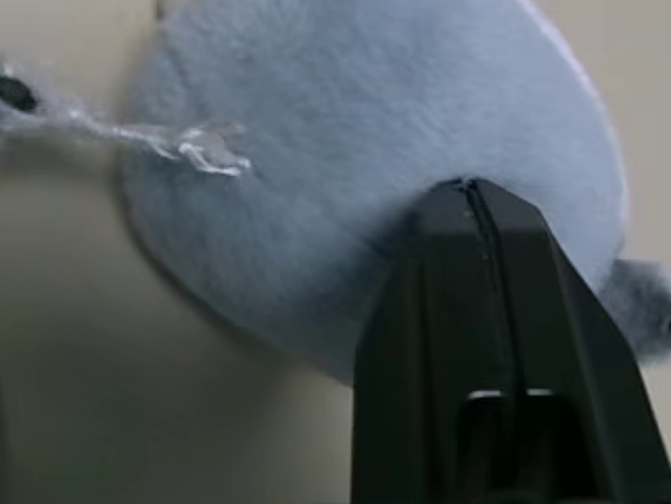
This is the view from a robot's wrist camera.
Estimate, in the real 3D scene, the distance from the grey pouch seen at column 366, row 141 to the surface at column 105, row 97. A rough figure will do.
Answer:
2 inches
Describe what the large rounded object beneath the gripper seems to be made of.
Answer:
It seems to be made of soft, fuzzy plush fabric.
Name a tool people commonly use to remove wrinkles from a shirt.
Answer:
A clothes iron.
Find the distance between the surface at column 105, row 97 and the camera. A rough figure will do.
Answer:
6 inches
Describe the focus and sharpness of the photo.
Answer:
Somewhat soft and blurry.
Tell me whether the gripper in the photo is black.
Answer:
Yes, the gripper is black.
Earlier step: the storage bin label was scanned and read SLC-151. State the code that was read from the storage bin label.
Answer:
SLC-151
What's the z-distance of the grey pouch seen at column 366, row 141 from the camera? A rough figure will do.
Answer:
5 inches
